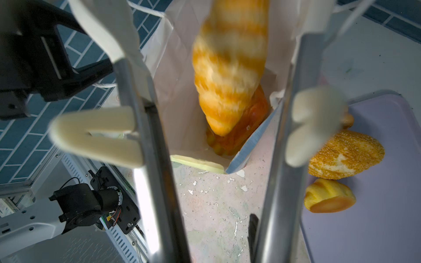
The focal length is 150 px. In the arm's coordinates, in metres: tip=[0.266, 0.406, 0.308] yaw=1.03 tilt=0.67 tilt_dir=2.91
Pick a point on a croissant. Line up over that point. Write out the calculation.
Croissant: at (230, 68)
Spot straight below the gripper: (239, 178)
Offset right in the image ≈ 0.010 m, ignoring height (the point only appears left of the landing spot because of the viewpoint)
Offset up in the image ≈ 0.117 m
Image right, in the arm's axes = (cos(yaw), sin(yaw)) = (cos(1.03), sin(1.03)) = (0.515, 0.857)
Image up, in the arm's axes = (-sin(yaw), cos(yaw)) = (-0.857, 0.515)
Move = offset right · image right + offset up · image up = 0.010 · (0.515, 0.857) + 0.117 · (-0.857, 0.515) = (-0.095, 0.069) m
Goal = tip + move = (0.266, 0.406) + (-0.095, 0.069) = (0.171, 0.475) m
Length of the move = √((-0.095)² + 0.069²) = 0.117 m
Lined up to begin with (within 0.02 m)? 0.117 ≥ 0.02, so no
